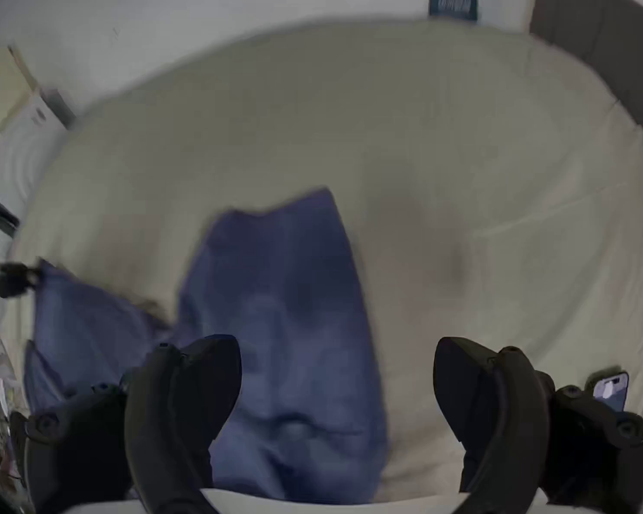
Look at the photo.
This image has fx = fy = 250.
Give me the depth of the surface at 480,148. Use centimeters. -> 21.6 centimeters
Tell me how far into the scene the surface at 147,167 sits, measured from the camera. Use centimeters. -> 31.0 centimeters
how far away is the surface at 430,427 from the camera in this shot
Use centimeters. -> 14.7 centimeters
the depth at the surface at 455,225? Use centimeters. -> 19.4 centimeters
